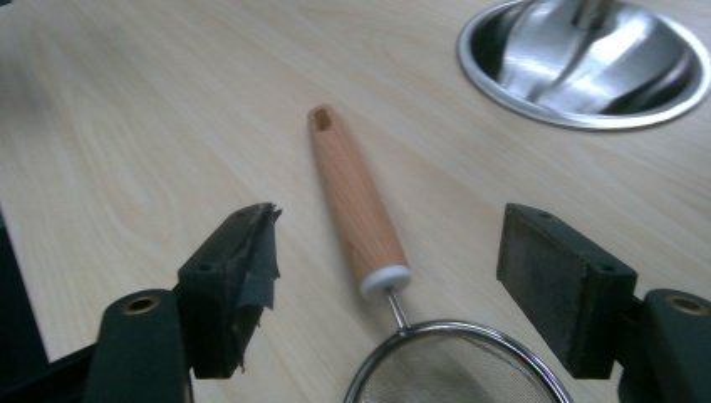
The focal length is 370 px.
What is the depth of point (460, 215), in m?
0.174
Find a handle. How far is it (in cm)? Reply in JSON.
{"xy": [369, 237], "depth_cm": 14.5}
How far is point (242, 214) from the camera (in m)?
0.092
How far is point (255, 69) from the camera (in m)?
0.258
